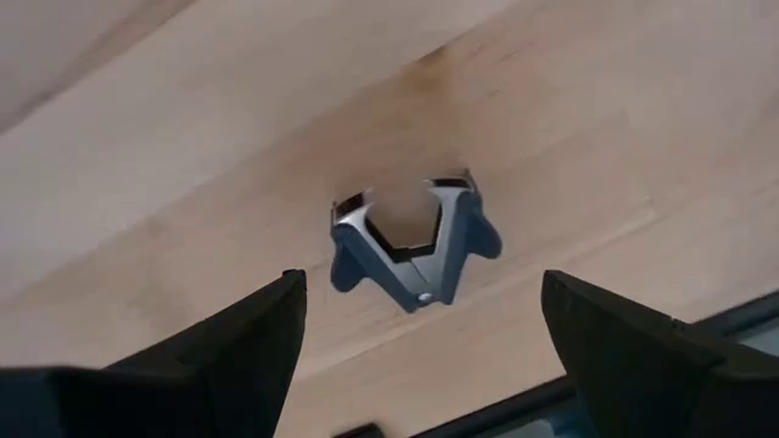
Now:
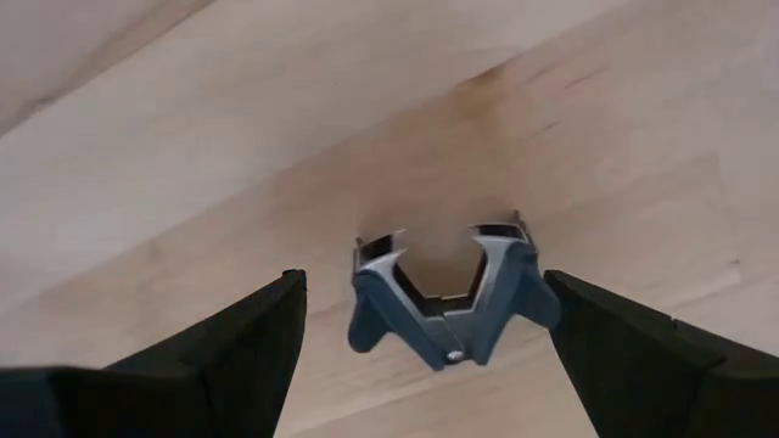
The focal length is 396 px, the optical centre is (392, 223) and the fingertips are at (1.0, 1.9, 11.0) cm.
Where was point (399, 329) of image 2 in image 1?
[375, 275]
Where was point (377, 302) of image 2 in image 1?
[354, 250]
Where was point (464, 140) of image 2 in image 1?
[418, 110]
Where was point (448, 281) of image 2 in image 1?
[413, 232]
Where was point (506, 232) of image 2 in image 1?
[456, 184]
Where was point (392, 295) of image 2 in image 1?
[366, 245]
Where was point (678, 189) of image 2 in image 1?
[598, 143]
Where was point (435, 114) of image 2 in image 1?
[392, 90]
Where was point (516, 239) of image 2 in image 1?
[464, 188]
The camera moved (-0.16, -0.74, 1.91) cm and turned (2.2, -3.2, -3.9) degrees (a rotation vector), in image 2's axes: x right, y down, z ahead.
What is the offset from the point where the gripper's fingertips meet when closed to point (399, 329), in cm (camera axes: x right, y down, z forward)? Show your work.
Same point in image 1: (375, 275)
Lens distortion: small
With the camera's turn undone = (375, 275) rotated by (-2.2, 3.2, 3.9) degrees = (393, 290)
Disparity in y = 290 - 329 = -39 px
Pixels from centre = 290 - 223 = 67 px
Depth = (focal length * move down - pixels from centre * move ahead) / disparity = (396 * (-0.74) - 67 * 1.91) / (-39) = (-293.04 - 127.97) / (-39) = -421.01 / (-39) = 10.8 cm
Right of the camera = (x - centre x) * depth / focal length = (399 - 392) * 10.8 / 396 = 0.2 cm
Down from the camera = (y - centre y) * depth / focal length = (329 - 223) * 10.8 / 396 = 2.9 cm
Offset = (right, down, depth) - fingertips = (0.2, 2.9, 10.8) - (1.0, 1.9, 11.0) = (-0.8, 1.0, -0.2) cm
Is that point where the fingertips would close? yes
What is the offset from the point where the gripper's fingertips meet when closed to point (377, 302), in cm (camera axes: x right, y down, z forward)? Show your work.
Same point in image 1: (354, 250)
Lens distortion: small
With the camera's turn undone = (354, 250) rotated by (-2.2, 3.2, 3.9) degrees = (374, 263)
Disparity in y = 263 - 302 = -39 px
Pixels from centre = 263 - 223 = 40 px
Depth = (focal length * move down - pixels from centre * move ahead) / disparity = (396 * (-0.74) - 40 * 1.91) / (-39) = (-293.04 - 76.4) / (-39) = -369.44 / (-39) = 9.5 cm
Right of the camera = (x - centre x) * depth / focal length = (377 - 392) * 9.5 / 396 = -0.4 cm
Down from the camera = (y - centre y) * depth / focal length = (302 - 223) * 9.5 / 396 = 1.9 cm
Offset = (right, down, depth) - fingertips = (-0.4, 1.9, 9.5) - (1.0, 1.9, 11.0) = (-1.4, 0.0, -1.5) cm
Is that point where the fingertips would close? yes
